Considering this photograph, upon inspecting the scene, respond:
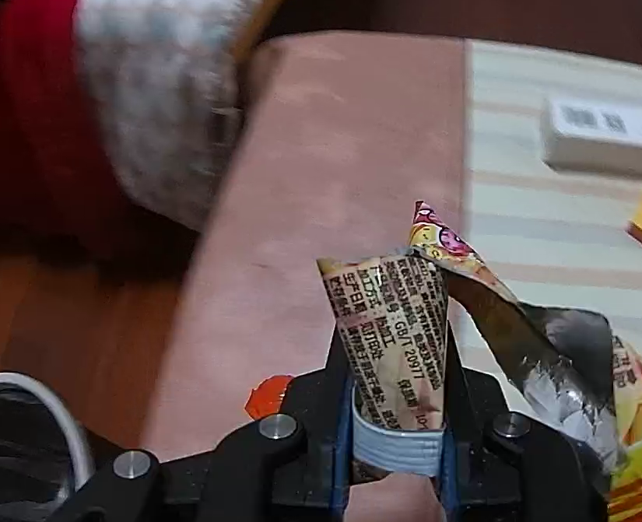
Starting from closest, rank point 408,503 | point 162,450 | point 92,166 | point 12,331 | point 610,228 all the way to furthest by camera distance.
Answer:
point 408,503 < point 162,450 < point 610,228 < point 92,166 < point 12,331

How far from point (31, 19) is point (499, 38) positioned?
3.595 ft

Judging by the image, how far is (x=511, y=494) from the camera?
0.209 feet

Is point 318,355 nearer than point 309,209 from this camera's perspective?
Yes

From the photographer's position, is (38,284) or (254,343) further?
(38,284)

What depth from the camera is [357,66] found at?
16.56 inches

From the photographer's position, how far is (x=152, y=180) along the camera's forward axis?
0.603m

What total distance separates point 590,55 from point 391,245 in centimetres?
112.4

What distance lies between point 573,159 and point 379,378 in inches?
12.52

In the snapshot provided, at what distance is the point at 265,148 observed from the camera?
0.378 metres

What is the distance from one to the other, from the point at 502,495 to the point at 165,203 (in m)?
0.629

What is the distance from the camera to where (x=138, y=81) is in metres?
0.498

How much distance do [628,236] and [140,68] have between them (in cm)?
51.5

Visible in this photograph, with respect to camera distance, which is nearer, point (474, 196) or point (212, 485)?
point (212, 485)

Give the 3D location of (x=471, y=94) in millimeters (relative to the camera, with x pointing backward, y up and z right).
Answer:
(-386, 146, 130)

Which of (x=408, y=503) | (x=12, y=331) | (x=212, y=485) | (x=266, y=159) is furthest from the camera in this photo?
(x=12, y=331)

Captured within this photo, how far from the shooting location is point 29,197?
2.330ft

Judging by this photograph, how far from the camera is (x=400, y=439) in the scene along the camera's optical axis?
0.083 m

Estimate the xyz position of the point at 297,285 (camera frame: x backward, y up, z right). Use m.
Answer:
(-0.312, -0.016, -0.015)

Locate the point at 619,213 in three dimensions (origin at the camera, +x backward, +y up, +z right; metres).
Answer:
(-0.309, 0.032, 0.224)

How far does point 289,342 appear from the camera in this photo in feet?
0.961

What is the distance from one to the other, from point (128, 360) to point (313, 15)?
1008 mm

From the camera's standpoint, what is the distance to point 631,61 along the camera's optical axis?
1.030 metres
